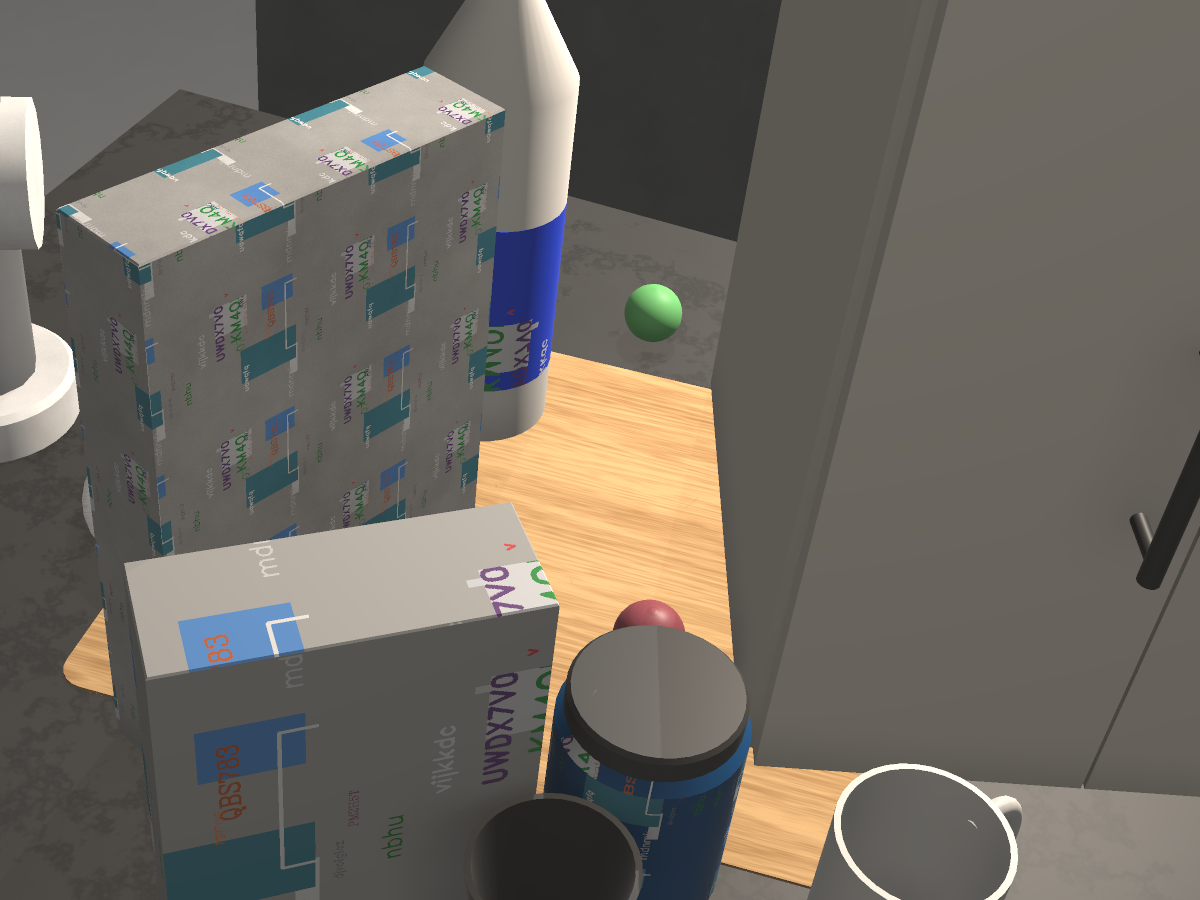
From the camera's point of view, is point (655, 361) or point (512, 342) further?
point (655, 361)

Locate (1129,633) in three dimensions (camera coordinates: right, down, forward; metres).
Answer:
(0.255, 0.088, 0.795)

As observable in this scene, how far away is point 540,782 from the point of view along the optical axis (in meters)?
0.838

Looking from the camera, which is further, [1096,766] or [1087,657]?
[1096,766]

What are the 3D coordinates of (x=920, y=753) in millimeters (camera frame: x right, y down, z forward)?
(165, 156, 851)

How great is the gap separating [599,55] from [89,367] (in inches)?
30.88

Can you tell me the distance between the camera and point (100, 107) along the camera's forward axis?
2.537 m

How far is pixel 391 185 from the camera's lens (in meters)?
0.706

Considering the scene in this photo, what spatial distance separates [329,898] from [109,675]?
21.5 centimetres

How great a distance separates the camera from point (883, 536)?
0.755 metres

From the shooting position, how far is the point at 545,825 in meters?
0.722

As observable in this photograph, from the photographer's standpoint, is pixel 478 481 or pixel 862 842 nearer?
pixel 862 842

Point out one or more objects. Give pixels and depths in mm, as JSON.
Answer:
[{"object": "box", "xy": [339, 705], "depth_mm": 639}, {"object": "ball", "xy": [653, 313], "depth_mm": 1119}]

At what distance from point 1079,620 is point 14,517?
58.8 cm

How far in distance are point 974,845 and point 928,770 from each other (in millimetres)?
41

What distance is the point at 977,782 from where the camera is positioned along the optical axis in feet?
2.858

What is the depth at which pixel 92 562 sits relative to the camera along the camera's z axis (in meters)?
0.927

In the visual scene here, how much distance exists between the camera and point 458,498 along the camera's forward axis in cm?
87.4
